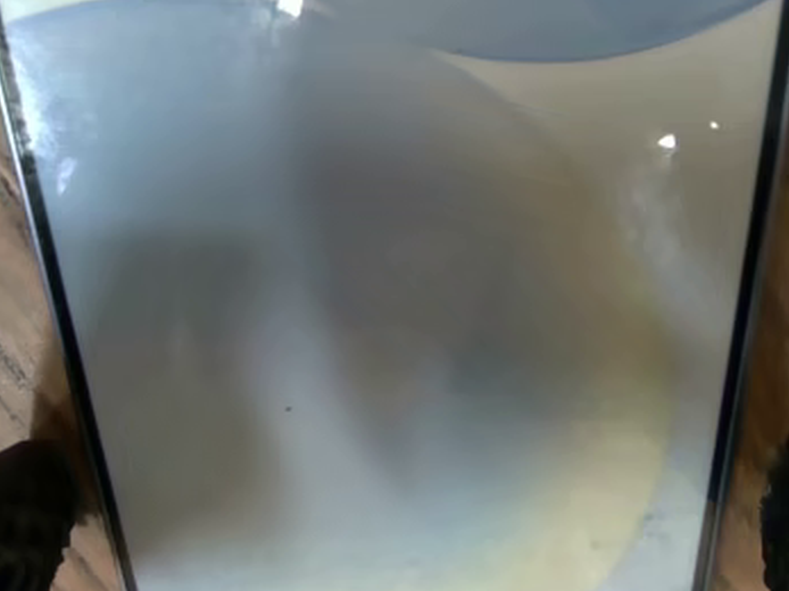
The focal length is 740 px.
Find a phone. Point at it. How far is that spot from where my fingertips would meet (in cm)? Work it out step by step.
Where the fingertips would meet: pixel (419, 483), depth ≈ 9.5 cm
Phone: pixel (392, 42), depth ≈ 7.1 cm
Ahead = object depth - fingertip depth = 7.1 - 9.5 = -2.4 cm
Right of the fingertips ≈ -0.2 cm
Down from the fingertips ≈ -5.1 cm
Distance = √(ahead² + right² + down²) = √((-2.4)² + (-0.2)² + (-5.1)²) = 5.6 cm
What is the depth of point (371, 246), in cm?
8.0
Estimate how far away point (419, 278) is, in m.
0.082
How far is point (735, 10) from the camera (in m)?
0.073
